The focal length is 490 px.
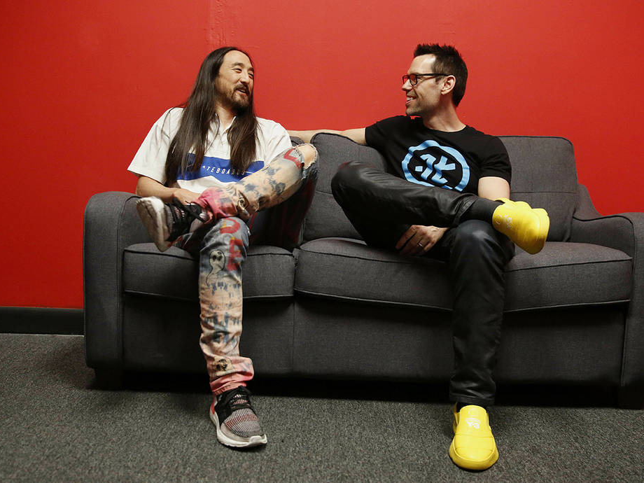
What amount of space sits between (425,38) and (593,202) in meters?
1.07

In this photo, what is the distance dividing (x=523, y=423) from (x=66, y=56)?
7.43 ft

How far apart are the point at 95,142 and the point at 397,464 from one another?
6.06 ft

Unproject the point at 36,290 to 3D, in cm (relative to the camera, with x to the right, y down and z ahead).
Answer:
(-128, 22, 219)

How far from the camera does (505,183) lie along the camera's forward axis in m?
1.65

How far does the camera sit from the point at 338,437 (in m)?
1.21

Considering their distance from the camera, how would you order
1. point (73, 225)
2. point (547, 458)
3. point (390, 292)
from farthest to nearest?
point (73, 225), point (390, 292), point (547, 458)

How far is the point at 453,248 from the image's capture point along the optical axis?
1.27 meters

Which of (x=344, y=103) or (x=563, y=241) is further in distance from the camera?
(x=344, y=103)

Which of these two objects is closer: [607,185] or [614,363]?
[614,363]

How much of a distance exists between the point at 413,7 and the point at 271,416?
1.81 m

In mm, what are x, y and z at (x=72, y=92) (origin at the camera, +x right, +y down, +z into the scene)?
(-1095, -653, 2143)

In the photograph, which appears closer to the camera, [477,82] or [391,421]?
[391,421]

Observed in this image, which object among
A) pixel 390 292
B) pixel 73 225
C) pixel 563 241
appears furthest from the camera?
pixel 73 225

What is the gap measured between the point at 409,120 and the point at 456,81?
216 mm

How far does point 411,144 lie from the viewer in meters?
1.78

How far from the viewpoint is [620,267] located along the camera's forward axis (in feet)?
4.57

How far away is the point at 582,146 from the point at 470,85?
0.58m

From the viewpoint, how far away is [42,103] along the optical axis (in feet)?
7.03

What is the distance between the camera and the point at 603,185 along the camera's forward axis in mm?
2217

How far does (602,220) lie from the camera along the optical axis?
1.65 metres

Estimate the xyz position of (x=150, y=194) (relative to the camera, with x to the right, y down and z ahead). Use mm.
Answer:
(-544, -147, 1544)

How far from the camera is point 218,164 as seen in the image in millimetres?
1613
